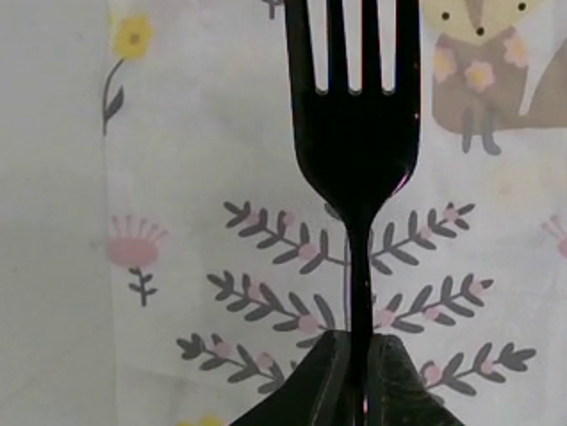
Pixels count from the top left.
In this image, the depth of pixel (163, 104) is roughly 223 mm.
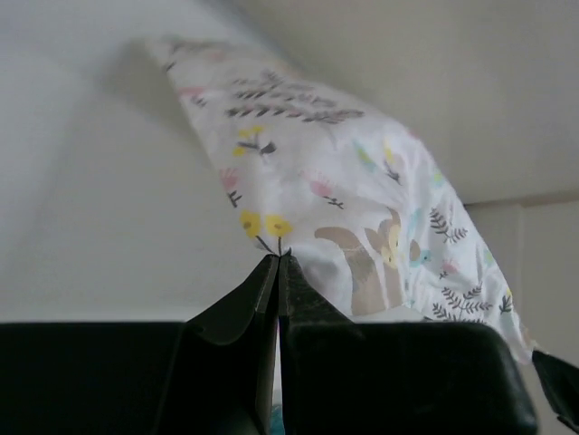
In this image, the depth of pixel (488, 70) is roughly 475 mm.
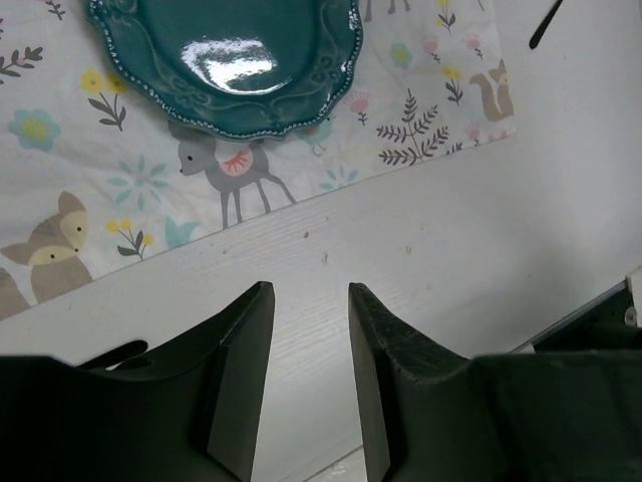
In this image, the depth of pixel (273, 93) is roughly 309 mm.
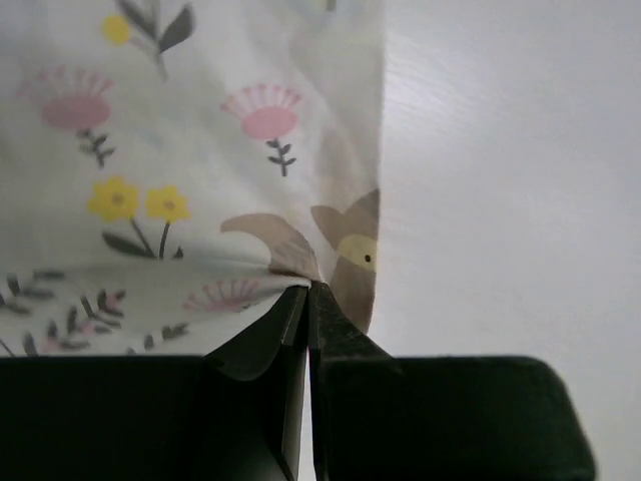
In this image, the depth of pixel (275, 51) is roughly 123 mm.
